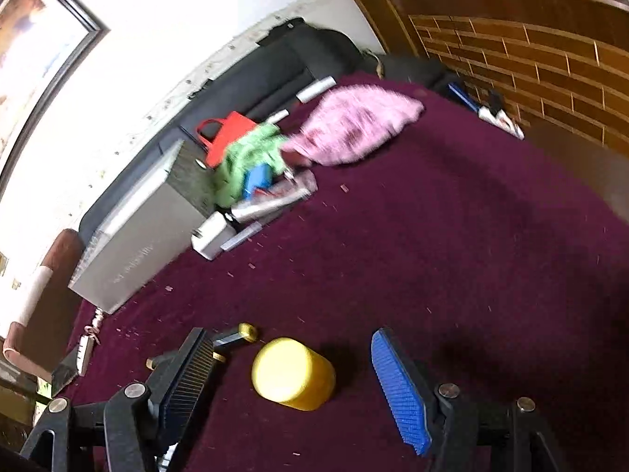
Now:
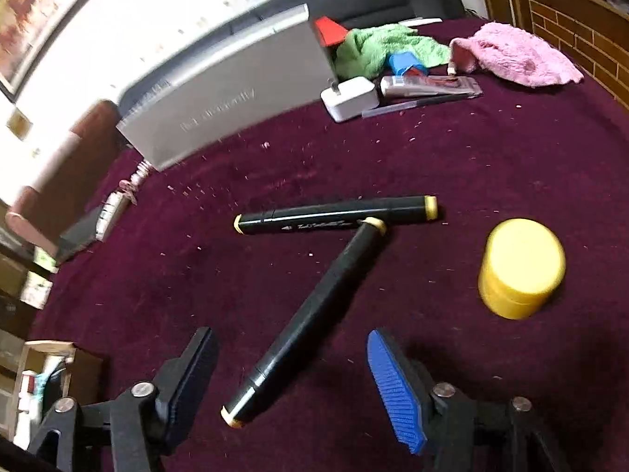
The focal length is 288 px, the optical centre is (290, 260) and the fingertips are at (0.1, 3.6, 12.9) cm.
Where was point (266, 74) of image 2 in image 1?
[155, 230]
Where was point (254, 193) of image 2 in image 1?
[163, 333]
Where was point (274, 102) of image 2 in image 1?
[170, 247]
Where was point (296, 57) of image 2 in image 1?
[170, 211]
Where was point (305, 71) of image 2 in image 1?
[180, 221]
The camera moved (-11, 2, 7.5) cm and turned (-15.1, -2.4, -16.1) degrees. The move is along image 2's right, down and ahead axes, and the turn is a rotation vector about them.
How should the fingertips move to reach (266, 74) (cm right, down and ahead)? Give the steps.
Same point in image 1: (155, 230)
Lens distortion: too large to triangulate
Depth ~ 25.6 cm
Right of the camera ~ -2.6 cm
Down from the camera ~ -19.5 cm
From the fingertips = (right, down, depth) - fingertips = (-2.6, -19.5, 25.6) - (0.1, 3.6, 12.9) = (-2.7, -23.1, 12.7) cm
Between the fingers? no
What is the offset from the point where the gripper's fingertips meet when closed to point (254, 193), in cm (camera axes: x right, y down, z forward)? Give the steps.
Same point in image 1: (163, 333)
Lens distortion: too large to triangulate
Depth ~ 24.2 cm
Right of the camera = (x - centre x) * depth / focal length = (254 - 290) * 24.2 / 288 = -3.0 cm
Down from the camera = (y - centre y) * depth / focal length = (193 - 260) * 24.2 / 288 = -5.6 cm
From the fingertips = (right, down, depth) - fingertips = (-3.0, -5.6, 24.2) - (0.1, 3.6, 12.9) = (-3.1, -9.2, 11.3) cm
Between the fingers? no
